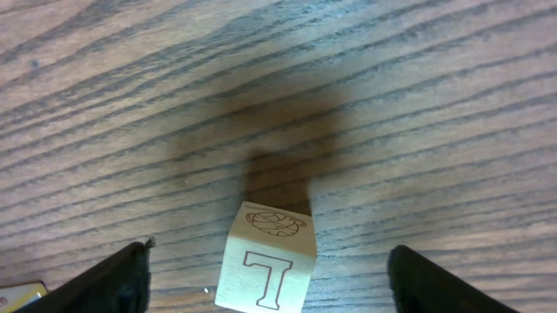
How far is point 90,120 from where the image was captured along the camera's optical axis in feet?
0.387

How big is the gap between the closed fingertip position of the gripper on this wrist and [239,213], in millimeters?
23

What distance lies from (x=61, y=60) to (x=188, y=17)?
0.056 meters

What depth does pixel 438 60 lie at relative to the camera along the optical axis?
0.103 m

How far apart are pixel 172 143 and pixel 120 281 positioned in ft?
0.196

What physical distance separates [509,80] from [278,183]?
0.095 m

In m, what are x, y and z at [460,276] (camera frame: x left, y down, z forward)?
(-0.080, 0.053, 0.122)

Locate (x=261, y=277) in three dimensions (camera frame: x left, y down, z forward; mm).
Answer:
(5, 40, 92)

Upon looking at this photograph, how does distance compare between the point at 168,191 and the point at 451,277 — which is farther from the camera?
the point at 168,191

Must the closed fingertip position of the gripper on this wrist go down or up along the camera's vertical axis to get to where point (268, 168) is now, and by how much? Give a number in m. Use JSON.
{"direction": "up", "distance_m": 0.029}

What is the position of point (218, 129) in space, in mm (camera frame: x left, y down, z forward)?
(24, -10, 115)

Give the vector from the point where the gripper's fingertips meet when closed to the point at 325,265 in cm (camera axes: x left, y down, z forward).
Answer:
(-2.2, 1.4, 3.0)

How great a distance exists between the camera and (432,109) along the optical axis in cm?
10.7

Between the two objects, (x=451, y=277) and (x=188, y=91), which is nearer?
(x=451, y=277)

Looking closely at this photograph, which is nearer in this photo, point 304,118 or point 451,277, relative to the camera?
point 451,277

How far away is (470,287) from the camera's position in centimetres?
6.7

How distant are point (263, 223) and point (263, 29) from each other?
2.83 inches

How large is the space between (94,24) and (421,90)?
129mm

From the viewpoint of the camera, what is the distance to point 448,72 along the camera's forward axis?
0.104 m

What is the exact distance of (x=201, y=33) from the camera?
0.107m

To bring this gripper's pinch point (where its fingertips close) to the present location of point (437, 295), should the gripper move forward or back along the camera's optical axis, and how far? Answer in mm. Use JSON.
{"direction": "back", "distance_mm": 25}

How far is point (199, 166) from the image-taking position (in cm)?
11.9

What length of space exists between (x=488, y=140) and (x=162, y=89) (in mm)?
130

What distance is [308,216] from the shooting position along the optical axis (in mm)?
119

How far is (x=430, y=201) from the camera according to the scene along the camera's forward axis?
0.115 meters
